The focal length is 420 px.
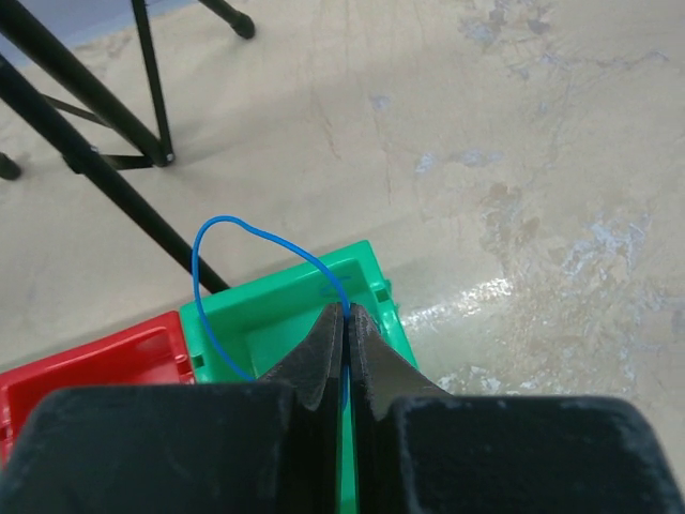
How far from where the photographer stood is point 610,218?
31.6 centimetres

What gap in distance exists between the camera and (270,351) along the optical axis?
312mm

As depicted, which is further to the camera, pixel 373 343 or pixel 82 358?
pixel 82 358

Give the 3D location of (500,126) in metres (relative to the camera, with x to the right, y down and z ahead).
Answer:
(0.122, -0.112, 0.342)

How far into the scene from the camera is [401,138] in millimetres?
348

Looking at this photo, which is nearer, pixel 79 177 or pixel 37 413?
pixel 37 413

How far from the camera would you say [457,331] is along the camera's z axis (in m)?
0.307

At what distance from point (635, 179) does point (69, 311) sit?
0.461 m

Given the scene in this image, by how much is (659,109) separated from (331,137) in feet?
0.870

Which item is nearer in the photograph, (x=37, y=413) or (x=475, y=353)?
(x=37, y=413)

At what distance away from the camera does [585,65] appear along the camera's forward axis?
0.348 meters

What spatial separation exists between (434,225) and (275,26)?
24.1 cm

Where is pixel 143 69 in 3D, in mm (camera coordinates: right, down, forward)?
(-194, -182, 391)

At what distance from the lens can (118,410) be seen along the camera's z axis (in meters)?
0.033

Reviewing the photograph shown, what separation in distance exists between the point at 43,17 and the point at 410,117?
37.4 centimetres

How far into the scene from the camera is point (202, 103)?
37.5 centimetres

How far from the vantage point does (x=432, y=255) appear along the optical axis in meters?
0.322

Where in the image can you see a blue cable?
(195, 274)
